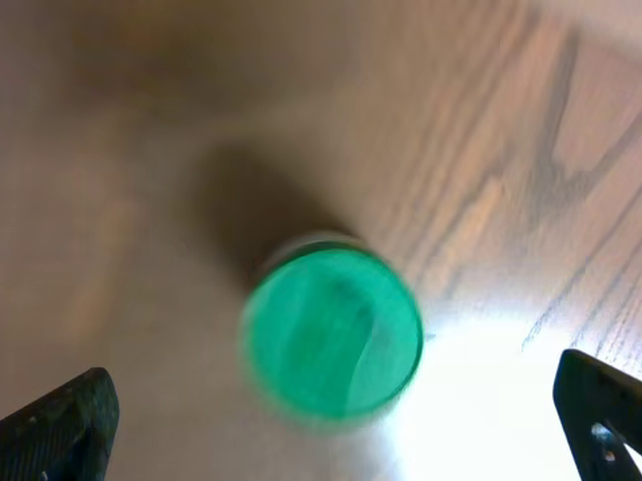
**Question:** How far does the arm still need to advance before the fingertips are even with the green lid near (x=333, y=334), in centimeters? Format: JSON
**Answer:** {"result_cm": 4.9}

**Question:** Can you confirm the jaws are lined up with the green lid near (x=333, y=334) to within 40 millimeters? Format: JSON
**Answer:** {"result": true}

